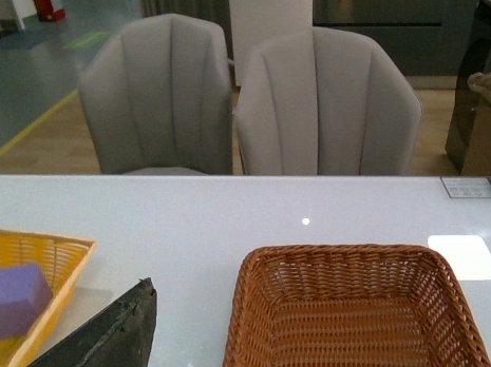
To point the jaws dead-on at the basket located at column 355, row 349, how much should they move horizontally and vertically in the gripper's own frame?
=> Move the gripper 5.8 cm right and 31.3 cm down.
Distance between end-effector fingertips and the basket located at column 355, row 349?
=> Something like 40.5 cm.
